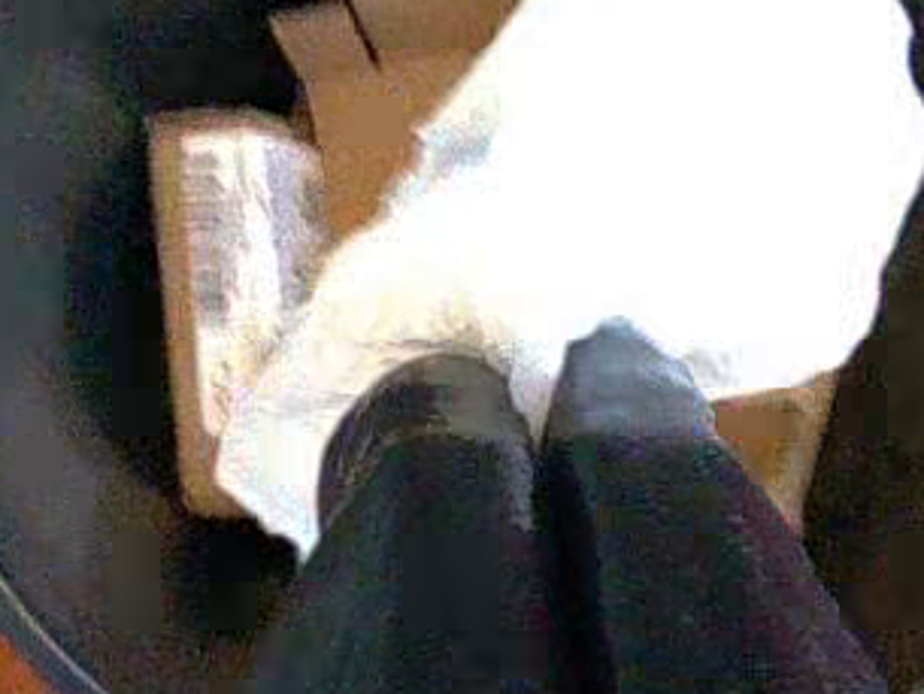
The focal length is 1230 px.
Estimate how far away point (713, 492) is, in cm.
6.8
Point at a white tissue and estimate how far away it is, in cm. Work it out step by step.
Pixel: (686, 150)
Endpoints: (423, 148), (764, 390)
Size in the image = √((764 - 423)² + (390 - 148)²) = 418 px
Actual size ≈ 3.8 cm
Depth = focal length · actual size / size in the image = 1230 · 3.8 / 418 = 11.2 cm
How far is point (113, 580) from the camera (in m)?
0.32
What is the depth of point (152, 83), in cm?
36.7
